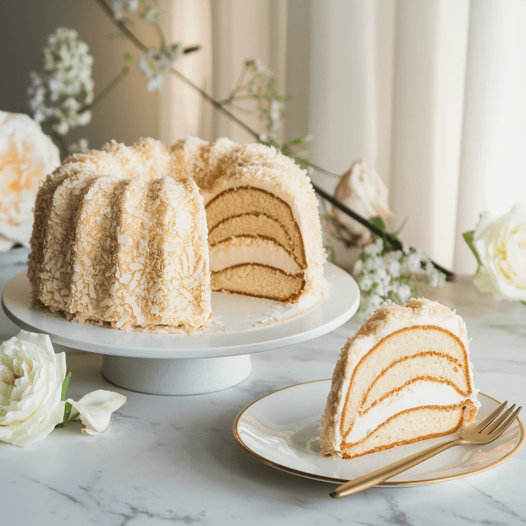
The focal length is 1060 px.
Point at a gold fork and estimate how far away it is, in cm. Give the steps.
Position in the image: (412, 460)
Edges: (331, 496), (521, 408)
Apparent span = sqrt((521 - 331)^2 + (496 - 408)^2) = 209 px
Actual span ≈ 13.8 cm
Depth = focal length * actual span / apparent span = 1060 * 13.8 / 209 = 70.0 cm
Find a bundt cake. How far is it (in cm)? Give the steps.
Position in the image: (171, 232)
Edges: (32, 245), (318, 220)
Apparent span = sqrt((318 - 32)^2 + (245 - 220)^2) = 287 px
Actual span ≈ 23.4 cm
Depth = focal length * actual span / apparent span = 1060 * 23.4 / 287 = 86.4 cm
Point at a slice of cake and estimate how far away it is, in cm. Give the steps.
Position in the image: (399, 381)
Edges: (325, 454), (461, 319)
Apparent span = sqrt((461 - 325)^2 + (454 - 319)^2) = 192 px
Actual span ≈ 13.2 cm
Depth = focal length * actual span / apparent span = 1060 * 13.2 / 192 = 72.9 cm
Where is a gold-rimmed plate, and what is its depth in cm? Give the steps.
Position in the image: (299, 440)
Edges: (233, 428), (515, 453)
Apparent span = sqrt((515 - 233)^2 + (453 - 428)^2) = 283 px
Actual span ≈ 19.0 cm
Depth = focal length * actual span / apparent span = 1060 * 19.0 / 283 = 71.2 cm
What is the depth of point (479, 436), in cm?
72.1
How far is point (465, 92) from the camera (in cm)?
115.7
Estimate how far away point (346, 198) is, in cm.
117.8
